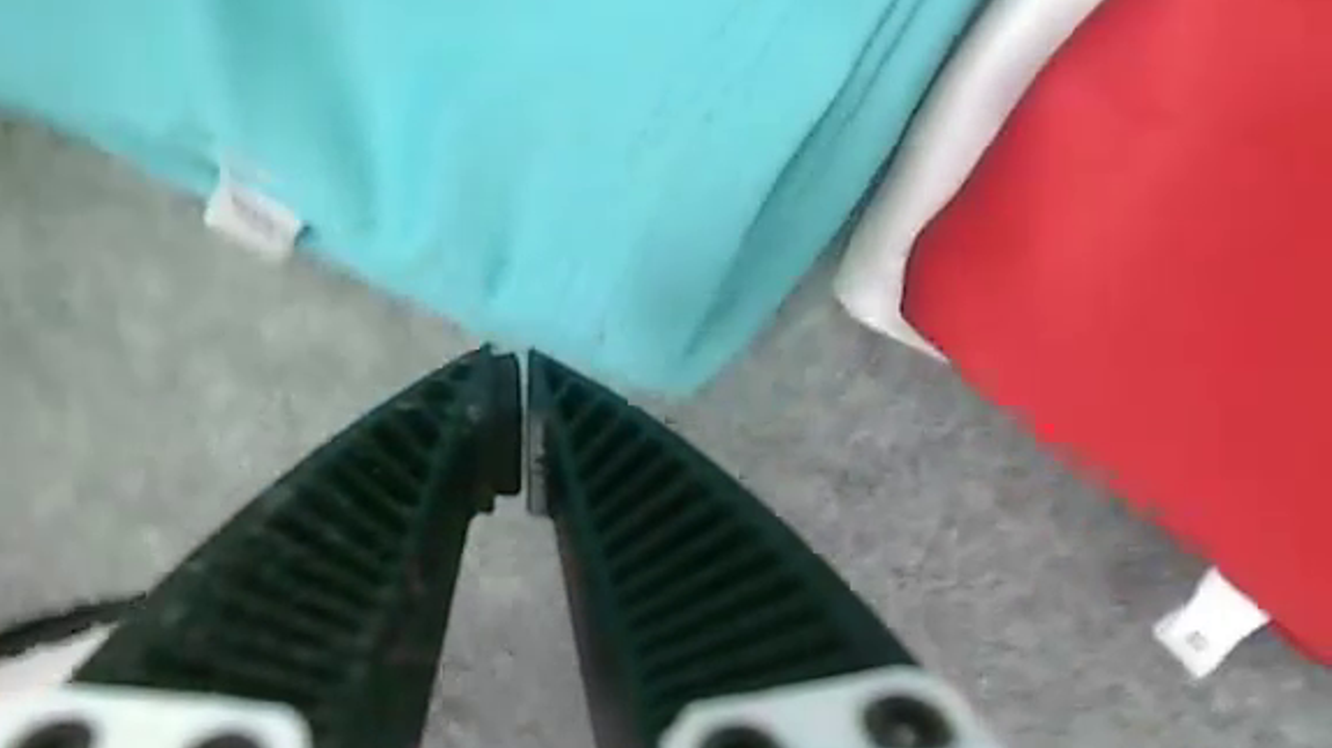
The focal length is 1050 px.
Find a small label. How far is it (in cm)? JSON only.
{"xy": [1221, 617], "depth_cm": 16.6}
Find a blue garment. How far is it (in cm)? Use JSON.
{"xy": [573, 12], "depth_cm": 16.4}
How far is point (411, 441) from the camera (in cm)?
11.2
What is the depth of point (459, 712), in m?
0.241
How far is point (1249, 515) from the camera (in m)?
0.158
